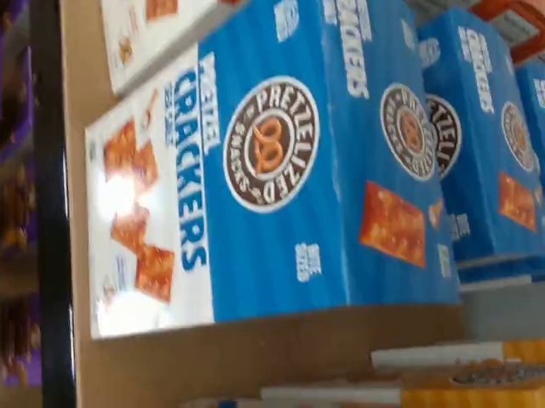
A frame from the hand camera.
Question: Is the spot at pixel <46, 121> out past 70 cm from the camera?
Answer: nope

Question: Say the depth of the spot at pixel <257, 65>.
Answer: 8.8 in

